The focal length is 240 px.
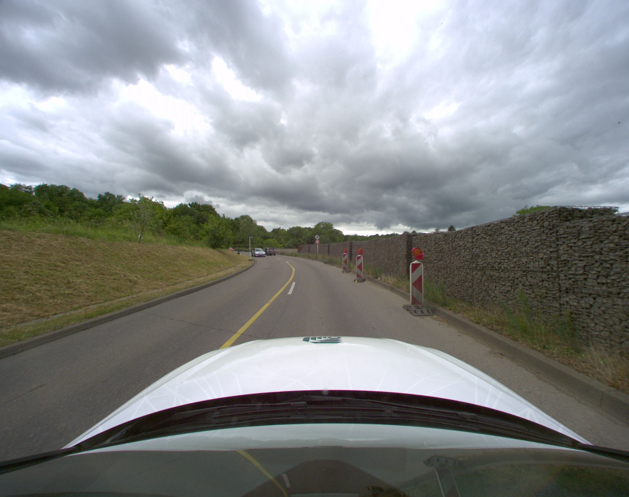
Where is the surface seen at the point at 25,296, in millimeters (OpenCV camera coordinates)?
(-6898, 1143, 5539)

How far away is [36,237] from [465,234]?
13.4 meters

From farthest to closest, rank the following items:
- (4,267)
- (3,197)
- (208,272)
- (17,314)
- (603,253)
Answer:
(3,197) > (208,272) > (4,267) > (17,314) > (603,253)

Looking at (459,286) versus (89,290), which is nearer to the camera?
(459,286)

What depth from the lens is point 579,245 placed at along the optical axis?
3.38m

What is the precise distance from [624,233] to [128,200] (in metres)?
72.0

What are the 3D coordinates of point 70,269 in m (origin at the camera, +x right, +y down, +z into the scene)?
(-7.85, 0.69, 7.43)

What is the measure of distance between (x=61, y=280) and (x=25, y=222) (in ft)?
15.1

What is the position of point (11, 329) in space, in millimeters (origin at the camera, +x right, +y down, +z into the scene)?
(-5645, 1495, 4321)

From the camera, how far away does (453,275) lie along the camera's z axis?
6.53 metres

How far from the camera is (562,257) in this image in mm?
3603

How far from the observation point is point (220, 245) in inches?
960

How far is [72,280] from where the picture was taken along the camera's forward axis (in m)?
6.91

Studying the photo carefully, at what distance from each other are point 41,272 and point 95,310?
101 inches

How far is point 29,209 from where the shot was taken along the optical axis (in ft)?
29.3

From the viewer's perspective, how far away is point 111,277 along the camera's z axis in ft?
26.9

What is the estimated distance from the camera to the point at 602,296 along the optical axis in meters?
3.07

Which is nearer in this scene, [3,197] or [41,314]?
[41,314]

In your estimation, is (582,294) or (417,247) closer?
(582,294)

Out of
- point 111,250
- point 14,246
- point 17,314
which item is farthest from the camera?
point 111,250

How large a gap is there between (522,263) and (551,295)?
0.71m

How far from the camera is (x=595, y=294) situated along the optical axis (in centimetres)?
317

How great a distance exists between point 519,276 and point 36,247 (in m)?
13.1
